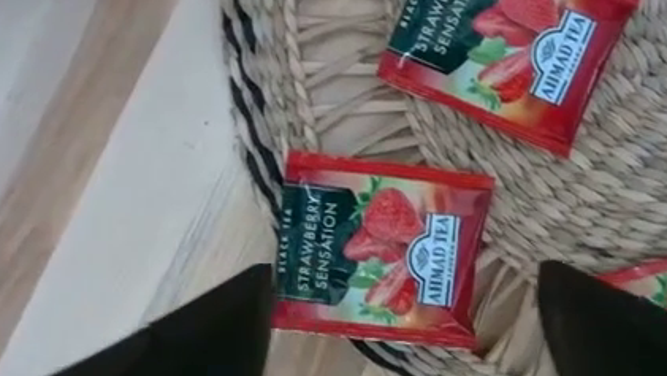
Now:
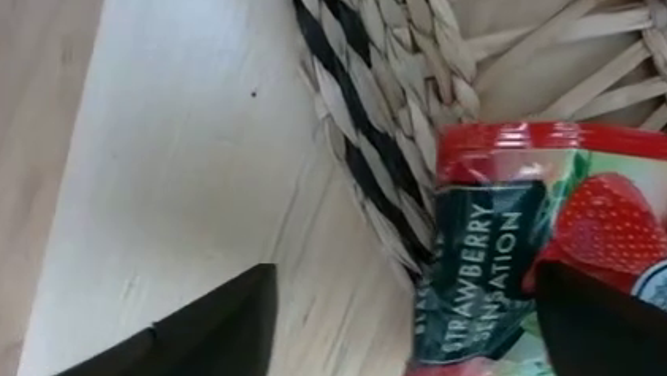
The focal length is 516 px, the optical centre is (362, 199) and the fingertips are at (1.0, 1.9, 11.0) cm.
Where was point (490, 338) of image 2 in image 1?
[327, 288]
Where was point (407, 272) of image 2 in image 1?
[273, 227]
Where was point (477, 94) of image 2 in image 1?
[315, 134]
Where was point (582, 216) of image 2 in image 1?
[377, 211]
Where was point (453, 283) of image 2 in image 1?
[300, 242]
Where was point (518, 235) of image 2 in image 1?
[337, 218]
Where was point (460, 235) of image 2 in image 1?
[303, 213]
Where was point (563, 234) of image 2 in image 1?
[367, 221]
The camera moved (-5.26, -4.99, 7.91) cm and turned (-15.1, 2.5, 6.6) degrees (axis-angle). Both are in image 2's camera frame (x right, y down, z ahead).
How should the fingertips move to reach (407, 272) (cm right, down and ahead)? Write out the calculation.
Same point in image 1: (273, 227)
Lens distortion: small
Corrected for the turn = (273, 227) rotated by (15.1, -2.5, -6.6) degrees = (244, 101)
Shift in y = 101 - 272 = -171 px
Pixels from centre = 101 - 199 = -98 px
Depth = (focal length * move down - pixels from centre * move ahead) / shift = (516 * (-4.99) - (-98) * 7.91) / (-171) = (-2574.84 - (-775.18)) / (-171) = -1799.66 / (-171) = 10.5 cm
Right of the camera = (x - centre x) * depth / focal length = (407 - 362) * 10.5 / 516 = 0.9 cm
Down from the camera = (y - centre y) * depth / focal length = (272 - 199) * 10.5 / 516 = 1.5 cm
From the fingertips = (right, down, depth) - fingertips = (0.9, 1.5, 10.5) - (1.0, 1.9, 11.0) = (-0.1, -0.4, -0.5) cm
Between the fingers? yes
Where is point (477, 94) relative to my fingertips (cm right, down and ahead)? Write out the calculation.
Same point in image 1: (315, 134)
Lens distortion: small
Corrected for the turn = (315, 134) rotated by (15.1, -2.5, -6.6) degrees = (272, -5)
Shift in x = 272 - 477 = -205 px
Pixels from centre = 272 - 362 = -90 px
Depth = (focal length * move right - pixels from centre * move ahead) / shift = (516 * (-5.26) - (-90) * 7.91) / (-205) = (-2714.16 - (-711.9)) / (-205) = -2002.26 / (-205) = 9.8 cm
Right of the camera = (x - centre x) * depth / focal length = (477 - 362) * 9.8 / 516 = 2.2 cm
Down from the camera = (y - centre y) * depth / focal length = (94 - 199) * 9.8 / 516 = -2.0 cm
From the fingertips = (right, down, depth) - fingertips = (2.2, -2.0, 9.8) - (1.0, 1.9, 11.0) = (1.2, -3.9, -1.2) cm
Between the fingers? no
